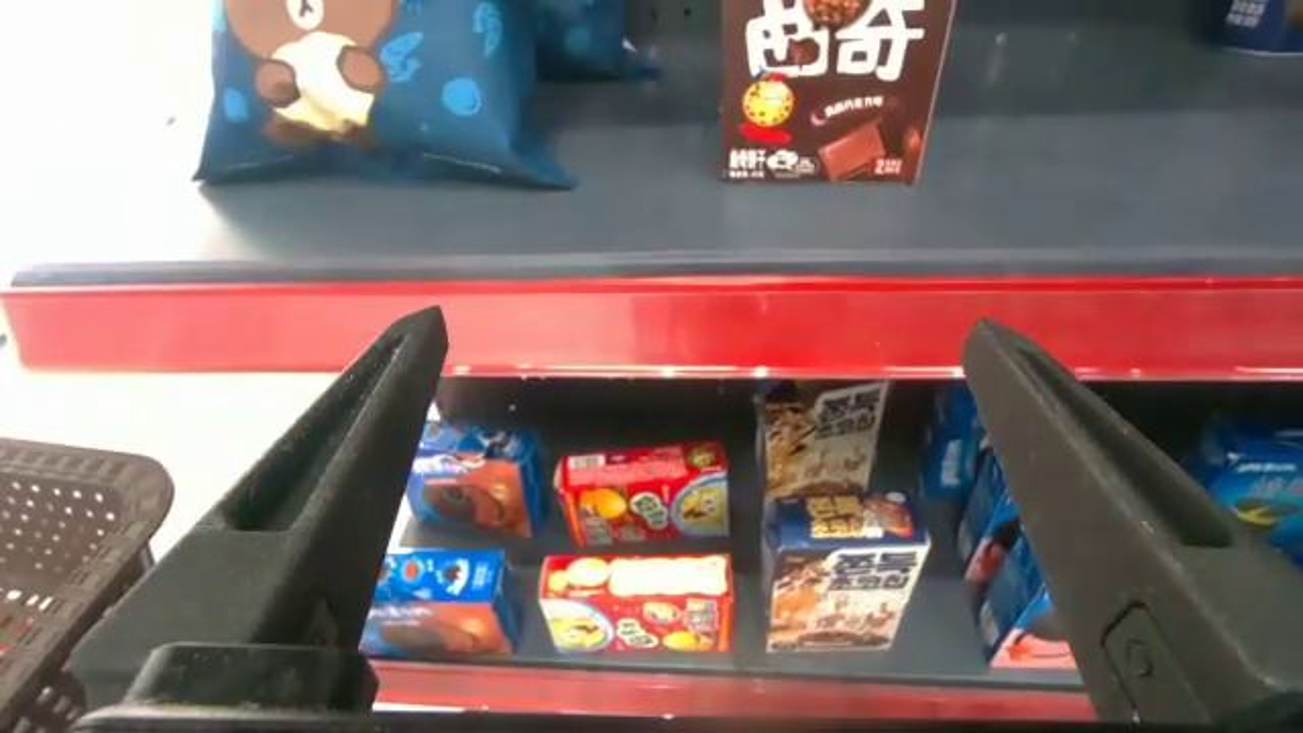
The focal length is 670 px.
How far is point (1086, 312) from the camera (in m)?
0.26
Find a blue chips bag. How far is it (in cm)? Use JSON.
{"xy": [373, 88], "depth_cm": 29.5}
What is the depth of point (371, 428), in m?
0.09
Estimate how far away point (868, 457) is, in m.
0.64
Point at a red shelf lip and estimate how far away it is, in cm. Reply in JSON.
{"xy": [1192, 326], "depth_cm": 26.2}
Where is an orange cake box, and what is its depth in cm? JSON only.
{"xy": [626, 603], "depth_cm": 52.9}
